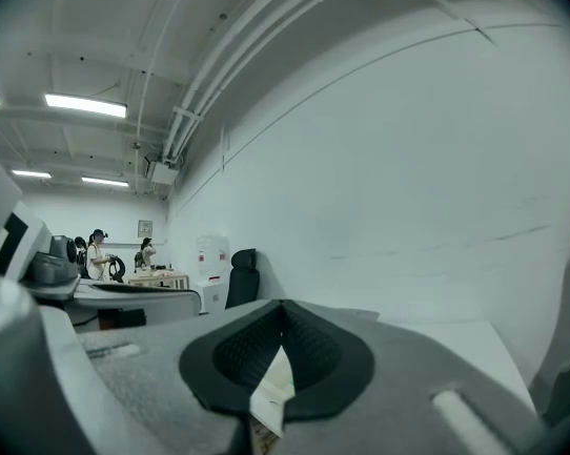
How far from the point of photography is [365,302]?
68.4 centimetres

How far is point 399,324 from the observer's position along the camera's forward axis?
560 millimetres

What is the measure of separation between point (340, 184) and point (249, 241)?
849mm

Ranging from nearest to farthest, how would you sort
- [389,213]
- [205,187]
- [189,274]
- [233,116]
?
[389,213], [233,116], [205,187], [189,274]

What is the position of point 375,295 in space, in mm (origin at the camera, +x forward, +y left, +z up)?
(653, -421, -321)

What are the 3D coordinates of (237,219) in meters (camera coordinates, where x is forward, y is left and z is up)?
(1.463, 0.453, 0.078)

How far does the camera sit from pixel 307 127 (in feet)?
3.122

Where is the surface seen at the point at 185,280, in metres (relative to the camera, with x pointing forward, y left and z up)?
(2.531, 1.786, -0.963)

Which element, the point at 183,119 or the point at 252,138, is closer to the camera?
the point at 252,138

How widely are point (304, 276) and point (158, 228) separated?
530.2cm

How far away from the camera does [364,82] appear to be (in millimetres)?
675

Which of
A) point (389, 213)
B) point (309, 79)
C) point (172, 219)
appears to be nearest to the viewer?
point (389, 213)

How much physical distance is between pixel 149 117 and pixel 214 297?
3361 mm

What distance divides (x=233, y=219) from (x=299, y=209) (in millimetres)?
786

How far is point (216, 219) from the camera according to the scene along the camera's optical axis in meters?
1.785

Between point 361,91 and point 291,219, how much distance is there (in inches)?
35.31

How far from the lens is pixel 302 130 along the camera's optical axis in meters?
0.982

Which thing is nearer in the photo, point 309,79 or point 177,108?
point 309,79

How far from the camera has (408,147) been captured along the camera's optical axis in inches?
22.30

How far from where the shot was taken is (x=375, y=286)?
0.659 metres

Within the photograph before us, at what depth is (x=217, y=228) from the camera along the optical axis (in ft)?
5.740

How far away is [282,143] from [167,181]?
3.392m

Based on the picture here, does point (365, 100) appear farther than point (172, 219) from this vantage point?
No
